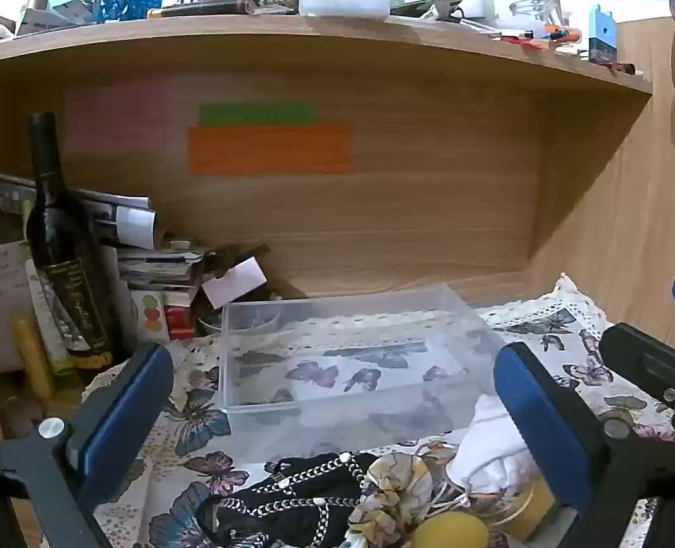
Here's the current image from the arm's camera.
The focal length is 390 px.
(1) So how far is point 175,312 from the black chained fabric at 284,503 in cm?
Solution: 26.2 cm
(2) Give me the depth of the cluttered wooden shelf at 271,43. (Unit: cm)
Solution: 26.1 cm
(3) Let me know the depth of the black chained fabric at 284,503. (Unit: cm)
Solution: 20.3 cm
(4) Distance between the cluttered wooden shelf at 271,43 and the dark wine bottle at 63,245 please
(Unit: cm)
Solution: 24.5 cm
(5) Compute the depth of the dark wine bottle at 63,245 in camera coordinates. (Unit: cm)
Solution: 27.5 cm
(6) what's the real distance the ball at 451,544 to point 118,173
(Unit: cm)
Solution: 51.5 cm
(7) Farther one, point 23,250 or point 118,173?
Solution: point 118,173
